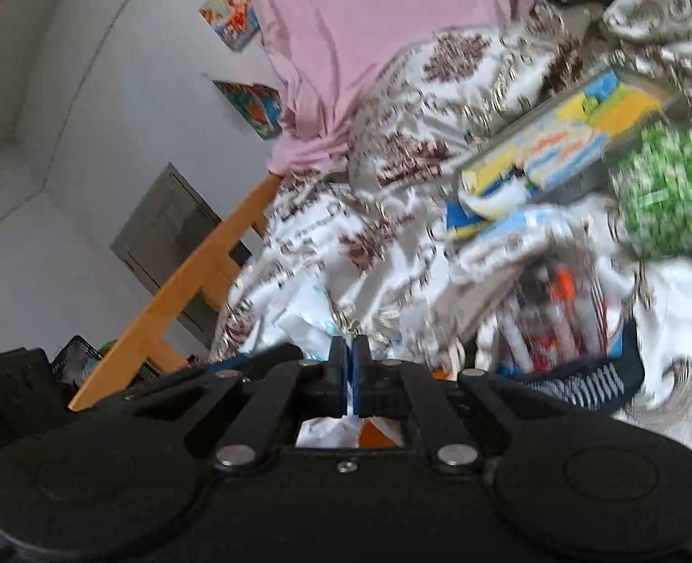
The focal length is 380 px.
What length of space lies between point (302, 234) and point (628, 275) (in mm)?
458

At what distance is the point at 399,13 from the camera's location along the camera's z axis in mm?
797

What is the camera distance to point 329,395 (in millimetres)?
88

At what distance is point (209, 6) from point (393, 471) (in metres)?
1.478

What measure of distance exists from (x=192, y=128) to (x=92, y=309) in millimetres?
1312

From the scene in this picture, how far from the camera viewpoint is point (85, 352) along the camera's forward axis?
1716 mm

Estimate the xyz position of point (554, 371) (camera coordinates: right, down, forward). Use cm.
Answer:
(18.4, 8.2, 28.9)

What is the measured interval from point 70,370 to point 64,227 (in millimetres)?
934

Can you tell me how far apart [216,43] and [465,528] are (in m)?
1.488

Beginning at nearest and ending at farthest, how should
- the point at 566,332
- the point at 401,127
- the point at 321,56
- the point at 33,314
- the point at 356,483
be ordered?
the point at 356,483
the point at 566,332
the point at 401,127
the point at 321,56
the point at 33,314

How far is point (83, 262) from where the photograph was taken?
1.956 m

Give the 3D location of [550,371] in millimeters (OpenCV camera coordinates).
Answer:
(181, 82, 292)

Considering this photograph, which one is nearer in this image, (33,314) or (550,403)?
(550,403)

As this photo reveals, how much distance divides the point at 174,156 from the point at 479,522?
177.7 centimetres

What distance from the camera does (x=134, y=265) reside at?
208.0cm

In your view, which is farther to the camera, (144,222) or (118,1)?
(144,222)

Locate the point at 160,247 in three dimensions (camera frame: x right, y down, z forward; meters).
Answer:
(-1.049, -0.183, 1.932)

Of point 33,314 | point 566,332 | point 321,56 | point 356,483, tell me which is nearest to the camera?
point 356,483

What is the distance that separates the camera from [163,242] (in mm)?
1907

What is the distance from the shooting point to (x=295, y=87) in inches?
34.24

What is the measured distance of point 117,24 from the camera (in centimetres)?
110.7

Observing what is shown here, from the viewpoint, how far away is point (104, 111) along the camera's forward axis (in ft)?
4.653

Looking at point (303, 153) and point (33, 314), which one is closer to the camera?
point (303, 153)
